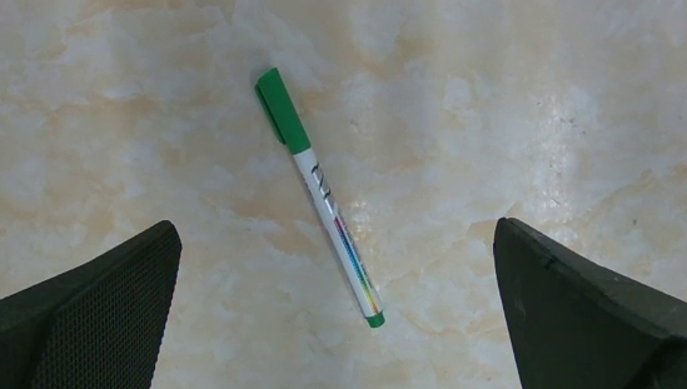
As the crow flies, the surface at (16, 154) to the surface at (464, 289) is 9.4 inches.
As the crow flies, the surface at (658, 374) to the surface at (436, 287) is 8.6 inches.
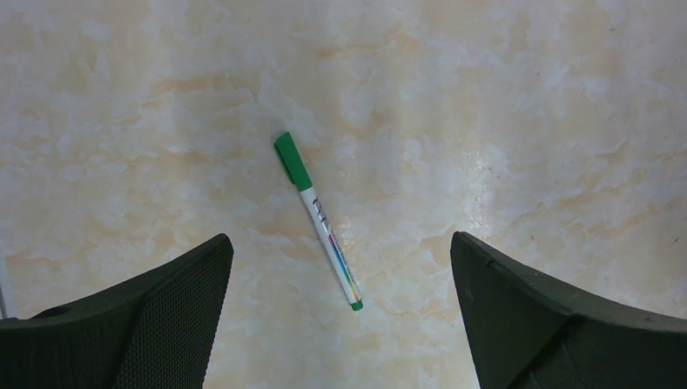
As the crow flies, the surface at (564, 81) to the surface at (602, 207) is 4.1 inches.
As the crow flies, the surface at (684, 19) to the surface at (410, 71) is 8.3 inches.
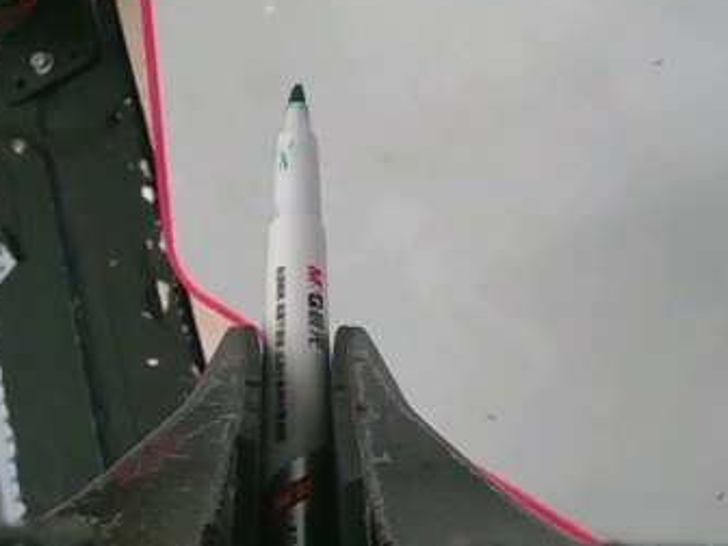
As the crow flies, the surface at (94, 22) to the surface at (395, 326) is 12.4 inches.
As the crow flies, the surface at (239, 399) to the surface at (419, 456) is 1.0 inches.
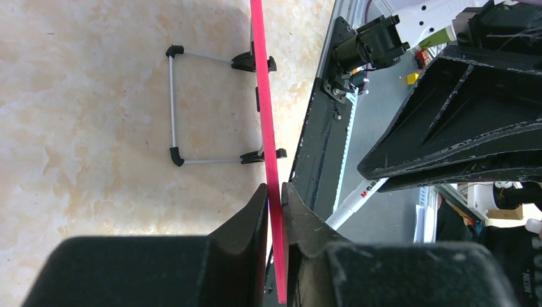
As the crow flies, the surface at (106, 207) to the surface at (285, 176) is 10.4 inches.
As the crow flies, the surface at (82, 27) to the surface at (357, 87) is 20.6 inches.
